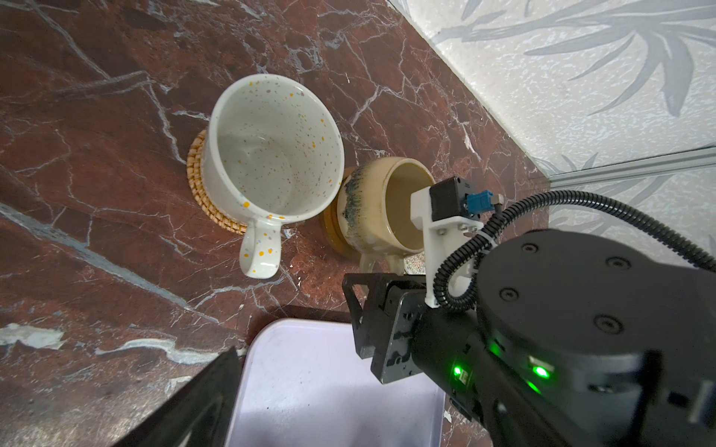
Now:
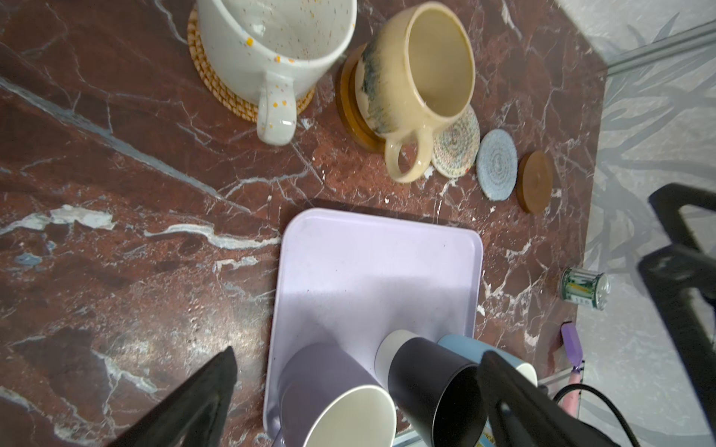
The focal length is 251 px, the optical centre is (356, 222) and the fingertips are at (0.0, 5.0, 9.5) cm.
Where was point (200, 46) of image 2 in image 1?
[197, 167]
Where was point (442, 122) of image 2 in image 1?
[410, 252]
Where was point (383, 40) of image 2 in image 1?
[364, 183]
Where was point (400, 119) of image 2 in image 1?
[374, 246]
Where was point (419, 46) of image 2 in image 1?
[393, 189]
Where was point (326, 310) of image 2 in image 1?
[284, 430]
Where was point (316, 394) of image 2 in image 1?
out of view
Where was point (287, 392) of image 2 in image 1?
out of view
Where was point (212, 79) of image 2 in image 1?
[203, 197]
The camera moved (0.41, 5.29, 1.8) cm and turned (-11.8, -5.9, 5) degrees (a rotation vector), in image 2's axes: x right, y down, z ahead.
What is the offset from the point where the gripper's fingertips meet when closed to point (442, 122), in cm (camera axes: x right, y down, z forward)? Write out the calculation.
Match in image 1: (410, 252)
Lens distortion: small, but non-square pixels can throw off triangulation
Depth by eye: about 21.5 cm
Right of the camera: about 7.4 cm
Down from the camera: about -8.0 cm
Offset = (right, down, depth) - fingertips = (7.4, -8.0, 21.5) - (0.0, 5.0, 9.5) = (7.4, -13.0, 12.0) cm
Between the fingers? no
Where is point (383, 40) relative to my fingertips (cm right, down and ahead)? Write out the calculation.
Match in image 1: (364, 183)
Lens distortion: small, but non-square pixels can throw off triangulation
Depth by eye: about 19.9 cm
Right of the camera: about 2.1 cm
Down from the camera: about -13.5 cm
Offset = (right, down, depth) - fingertips = (2.1, -13.5, 19.9) - (0.0, 5.0, 9.5) = (2.1, -18.5, 10.4) cm
Between the fingers? no
